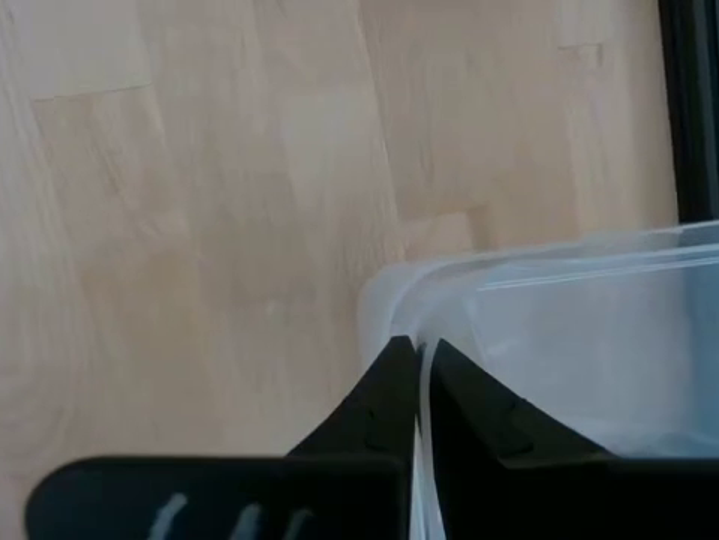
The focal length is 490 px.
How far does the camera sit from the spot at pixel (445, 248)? 9 in.
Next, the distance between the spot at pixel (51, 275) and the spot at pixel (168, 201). 2 in.
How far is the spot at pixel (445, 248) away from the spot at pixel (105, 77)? 6 in.
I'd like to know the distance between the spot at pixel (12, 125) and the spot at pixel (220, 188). 3 in.
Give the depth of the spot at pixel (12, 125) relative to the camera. 7 in.
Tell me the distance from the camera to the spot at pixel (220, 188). 8 in.
